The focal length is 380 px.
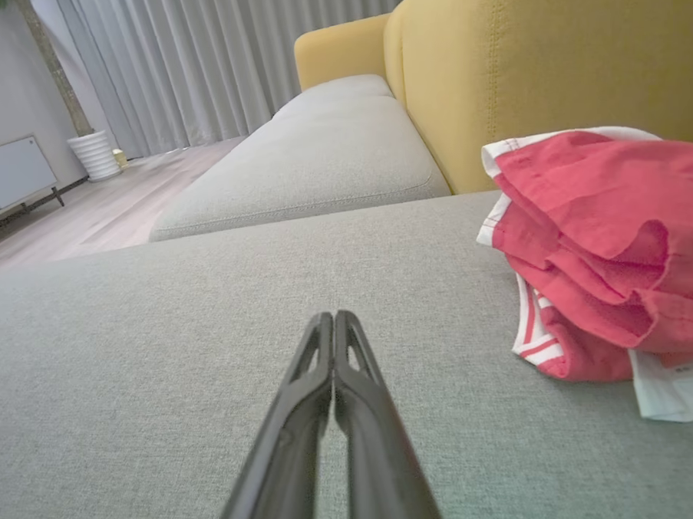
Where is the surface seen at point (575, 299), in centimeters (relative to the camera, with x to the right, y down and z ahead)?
(10.8, 1.9, 18.1)

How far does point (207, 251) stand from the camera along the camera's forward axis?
411mm

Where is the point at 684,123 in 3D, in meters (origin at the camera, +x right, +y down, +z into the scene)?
(0.435, -0.176, 0.504)

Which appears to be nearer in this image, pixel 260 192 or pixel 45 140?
pixel 260 192

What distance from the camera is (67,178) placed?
10.105 ft

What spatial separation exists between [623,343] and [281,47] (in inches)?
152.78

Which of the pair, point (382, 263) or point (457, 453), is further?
point (382, 263)

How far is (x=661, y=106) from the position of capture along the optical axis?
1.618ft

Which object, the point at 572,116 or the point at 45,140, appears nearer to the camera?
the point at 572,116

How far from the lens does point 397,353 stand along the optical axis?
0.220 metres

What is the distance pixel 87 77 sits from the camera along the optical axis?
11.614 ft

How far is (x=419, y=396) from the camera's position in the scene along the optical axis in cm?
19.3

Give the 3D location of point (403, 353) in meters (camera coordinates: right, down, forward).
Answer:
(0.033, 0.055, 0.221)

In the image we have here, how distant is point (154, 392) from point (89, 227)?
2.198 metres

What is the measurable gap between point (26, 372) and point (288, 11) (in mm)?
3777

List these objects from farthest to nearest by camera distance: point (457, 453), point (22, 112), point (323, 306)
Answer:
point (22, 112) → point (323, 306) → point (457, 453)

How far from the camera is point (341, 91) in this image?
1.884 meters

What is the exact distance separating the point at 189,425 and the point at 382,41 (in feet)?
9.329

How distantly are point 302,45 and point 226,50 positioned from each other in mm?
1161

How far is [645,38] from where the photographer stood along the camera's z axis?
458mm

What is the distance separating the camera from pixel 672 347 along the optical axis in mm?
147

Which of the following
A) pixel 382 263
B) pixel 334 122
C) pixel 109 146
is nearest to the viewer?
pixel 382 263

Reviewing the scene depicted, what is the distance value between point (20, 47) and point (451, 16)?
144.34 inches
